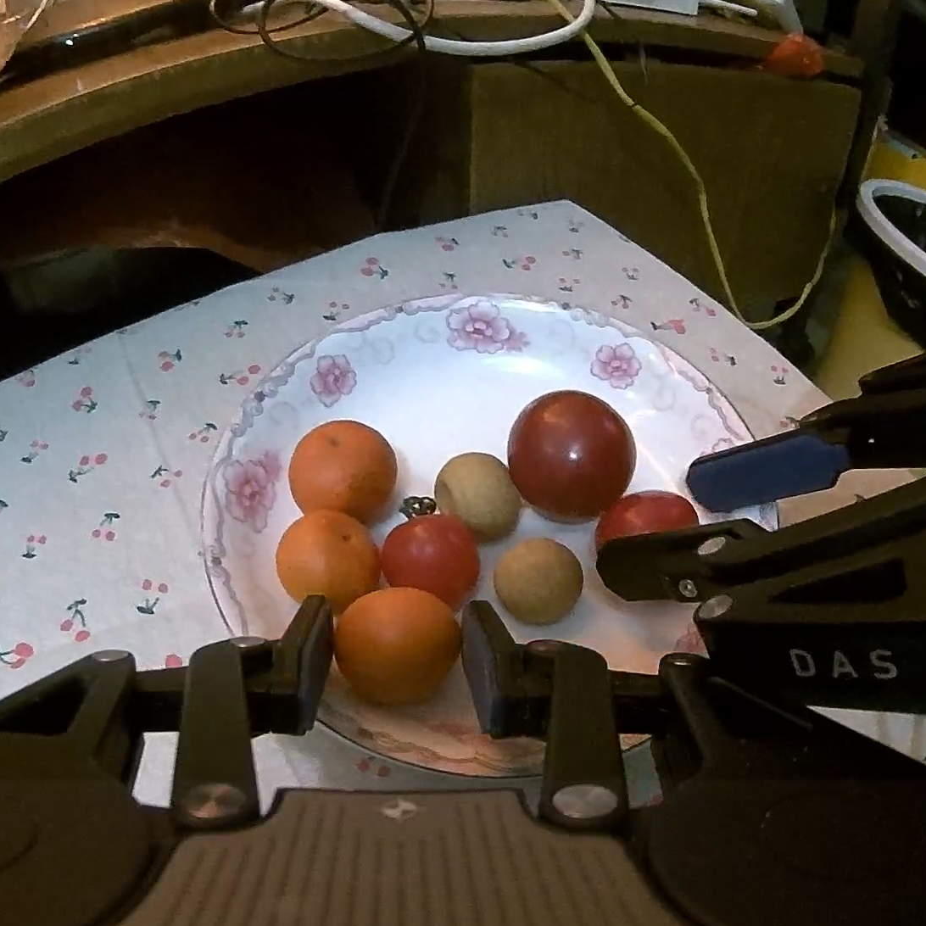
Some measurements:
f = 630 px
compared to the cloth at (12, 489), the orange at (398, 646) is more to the right in this shot.
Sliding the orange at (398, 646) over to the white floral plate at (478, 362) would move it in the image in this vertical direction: up.
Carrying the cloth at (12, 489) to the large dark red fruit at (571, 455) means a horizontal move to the right in the frame.
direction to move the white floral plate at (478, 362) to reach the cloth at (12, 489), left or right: left
